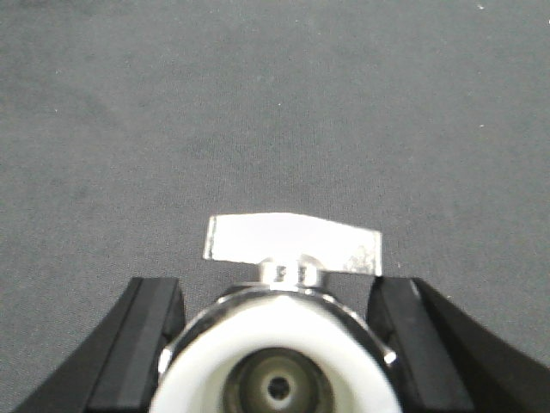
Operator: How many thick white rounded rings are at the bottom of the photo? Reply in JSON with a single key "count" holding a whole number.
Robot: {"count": 1}
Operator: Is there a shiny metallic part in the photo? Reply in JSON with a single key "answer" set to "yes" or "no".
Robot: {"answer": "yes"}
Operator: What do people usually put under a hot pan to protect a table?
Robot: A trivet or heat mat
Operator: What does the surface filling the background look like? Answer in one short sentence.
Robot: It is a plain dark grey surface with a few small light specks.
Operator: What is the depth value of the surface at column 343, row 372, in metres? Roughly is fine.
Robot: 0.08
